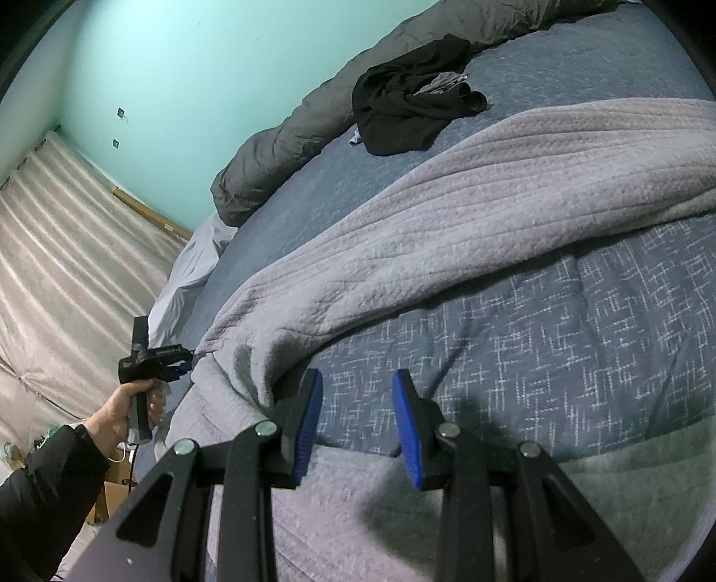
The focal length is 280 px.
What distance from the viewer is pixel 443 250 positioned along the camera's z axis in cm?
17.6

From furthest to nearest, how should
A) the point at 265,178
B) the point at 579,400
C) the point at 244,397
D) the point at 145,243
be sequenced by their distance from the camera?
the point at 145,243, the point at 265,178, the point at 244,397, the point at 579,400

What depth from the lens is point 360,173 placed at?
17.26 inches

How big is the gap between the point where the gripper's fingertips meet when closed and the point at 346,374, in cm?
9.1

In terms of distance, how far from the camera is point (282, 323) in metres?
0.248

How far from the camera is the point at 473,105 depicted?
28.3 cm

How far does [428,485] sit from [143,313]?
195.5 cm

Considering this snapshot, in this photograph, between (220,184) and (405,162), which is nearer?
(405,162)

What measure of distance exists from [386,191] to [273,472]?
243mm

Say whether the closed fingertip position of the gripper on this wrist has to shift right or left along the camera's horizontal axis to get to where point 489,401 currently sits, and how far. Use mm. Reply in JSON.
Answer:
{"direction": "right", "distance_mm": 70}

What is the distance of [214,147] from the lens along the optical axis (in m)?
1.136

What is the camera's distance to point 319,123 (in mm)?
731

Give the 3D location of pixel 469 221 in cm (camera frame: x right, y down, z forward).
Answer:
(7.9, -6.0, 17.7)

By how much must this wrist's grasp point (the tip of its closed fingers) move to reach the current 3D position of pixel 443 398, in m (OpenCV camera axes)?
(0.050, 0.017, 0.023)

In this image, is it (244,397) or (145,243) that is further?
(145,243)

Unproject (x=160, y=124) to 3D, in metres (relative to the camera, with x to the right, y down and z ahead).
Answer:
(-1.098, -1.019, 0.970)

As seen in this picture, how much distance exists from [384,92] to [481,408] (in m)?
0.670

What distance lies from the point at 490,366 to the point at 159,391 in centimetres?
47.5

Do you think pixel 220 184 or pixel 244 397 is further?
pixel 220 184

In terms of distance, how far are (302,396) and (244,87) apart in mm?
1355

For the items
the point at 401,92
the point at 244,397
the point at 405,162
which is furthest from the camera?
the point at 401,92

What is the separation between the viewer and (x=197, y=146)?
1123 millimetres

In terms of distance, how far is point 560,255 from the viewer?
131mm

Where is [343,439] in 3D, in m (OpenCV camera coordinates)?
(-0.010, 0.096, 0.184)

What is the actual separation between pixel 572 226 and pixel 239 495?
0.185 metres

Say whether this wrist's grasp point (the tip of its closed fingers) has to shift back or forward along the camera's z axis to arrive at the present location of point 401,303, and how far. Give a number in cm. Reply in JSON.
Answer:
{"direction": "forward", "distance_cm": 6.7}

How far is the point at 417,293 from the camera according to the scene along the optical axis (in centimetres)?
18.5
